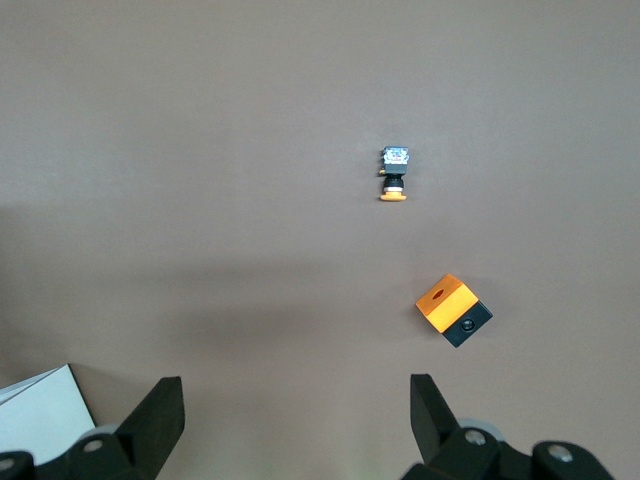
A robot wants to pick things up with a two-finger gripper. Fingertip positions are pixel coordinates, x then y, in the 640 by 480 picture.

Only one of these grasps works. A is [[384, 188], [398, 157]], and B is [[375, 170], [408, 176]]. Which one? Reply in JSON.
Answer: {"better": "B", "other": "too_narrow"}

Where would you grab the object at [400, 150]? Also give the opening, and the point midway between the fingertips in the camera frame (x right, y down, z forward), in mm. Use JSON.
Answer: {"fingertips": [[373, 172], [410, 174]], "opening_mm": 55, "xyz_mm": [106, -103, 587]}

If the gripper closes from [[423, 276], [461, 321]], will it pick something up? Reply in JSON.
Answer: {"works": false, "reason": "finger_hits_object"}

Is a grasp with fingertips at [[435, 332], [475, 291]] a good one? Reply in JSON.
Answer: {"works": true}

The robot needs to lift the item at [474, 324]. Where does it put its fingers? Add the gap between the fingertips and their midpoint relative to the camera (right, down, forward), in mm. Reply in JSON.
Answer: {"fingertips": [[430, 330], [476, 289]], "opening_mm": 90, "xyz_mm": [194, 102, 571]}

